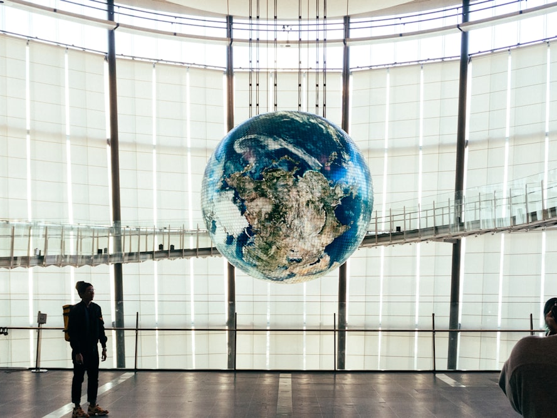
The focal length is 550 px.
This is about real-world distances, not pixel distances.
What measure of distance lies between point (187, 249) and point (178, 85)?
680cm

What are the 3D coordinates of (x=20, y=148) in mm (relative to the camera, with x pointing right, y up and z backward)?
(-8642, 2040, -18600)

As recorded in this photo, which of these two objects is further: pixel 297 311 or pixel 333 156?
pixel 297 311

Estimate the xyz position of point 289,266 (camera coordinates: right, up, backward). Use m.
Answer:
(0.11, -0.60, -5.78)

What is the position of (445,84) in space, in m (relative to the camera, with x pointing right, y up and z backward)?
(6.02, 4.51, -19.88)

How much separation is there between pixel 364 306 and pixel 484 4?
449 inches

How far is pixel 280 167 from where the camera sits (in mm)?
5586

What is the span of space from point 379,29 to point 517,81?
5151 millimetres

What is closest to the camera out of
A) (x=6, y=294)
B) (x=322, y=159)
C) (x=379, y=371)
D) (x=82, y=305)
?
(x=322, y=159)

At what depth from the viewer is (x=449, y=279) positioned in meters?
19.9

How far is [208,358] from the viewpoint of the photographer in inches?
497

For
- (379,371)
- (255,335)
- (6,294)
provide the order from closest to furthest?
(379,371) < (255,335) < (6,294)

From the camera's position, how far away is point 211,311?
20.6m

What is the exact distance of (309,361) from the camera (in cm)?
1287

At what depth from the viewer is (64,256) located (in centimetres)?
1560

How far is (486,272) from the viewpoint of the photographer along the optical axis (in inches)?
764

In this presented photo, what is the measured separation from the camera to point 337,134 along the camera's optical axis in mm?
6060

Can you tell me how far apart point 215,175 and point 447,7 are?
16291mm

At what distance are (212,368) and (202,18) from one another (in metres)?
13.3

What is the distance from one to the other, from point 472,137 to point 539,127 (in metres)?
2.18

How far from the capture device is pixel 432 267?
2018cm

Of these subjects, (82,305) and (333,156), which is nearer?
(333,156)

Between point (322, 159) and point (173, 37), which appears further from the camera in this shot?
point (173, 37)
